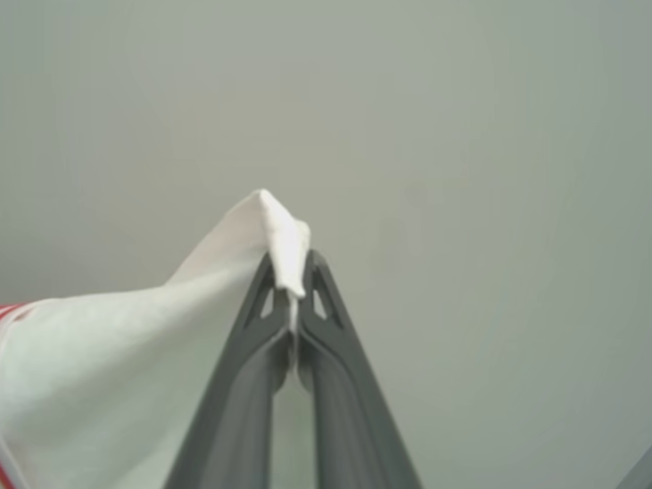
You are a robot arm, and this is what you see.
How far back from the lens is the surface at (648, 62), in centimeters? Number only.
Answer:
35.9
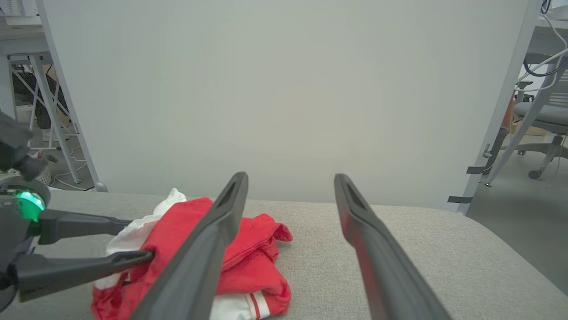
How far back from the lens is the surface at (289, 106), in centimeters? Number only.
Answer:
56.7
